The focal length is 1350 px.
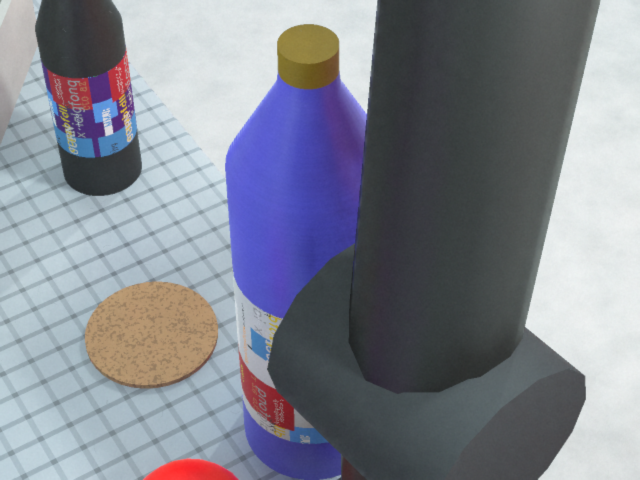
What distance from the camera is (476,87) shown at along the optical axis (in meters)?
0.470

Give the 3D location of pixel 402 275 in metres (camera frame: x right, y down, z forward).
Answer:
(0.033, 0.014, 0.546)

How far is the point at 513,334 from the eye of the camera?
1.905 ft

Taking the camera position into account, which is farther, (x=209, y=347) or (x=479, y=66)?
(x=209, y=347)

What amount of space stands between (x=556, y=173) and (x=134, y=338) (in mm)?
453

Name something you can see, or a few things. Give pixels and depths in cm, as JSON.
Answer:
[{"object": "coaster", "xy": [151, 335], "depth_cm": 91.5}]

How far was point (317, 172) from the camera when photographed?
66.2cm

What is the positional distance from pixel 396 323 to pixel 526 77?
14.0 cm

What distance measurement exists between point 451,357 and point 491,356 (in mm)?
20

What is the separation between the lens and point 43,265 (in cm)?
96.4

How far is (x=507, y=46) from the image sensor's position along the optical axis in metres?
0.456

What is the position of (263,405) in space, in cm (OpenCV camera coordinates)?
(-3.4, 9.8, 80.1)

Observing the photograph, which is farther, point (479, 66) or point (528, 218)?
point (528, 218)

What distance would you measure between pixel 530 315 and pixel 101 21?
1061mm

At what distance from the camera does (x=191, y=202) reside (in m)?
1.007

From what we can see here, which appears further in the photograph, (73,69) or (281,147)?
(73,69)

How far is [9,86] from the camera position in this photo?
3.486ft

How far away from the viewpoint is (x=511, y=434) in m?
0.600
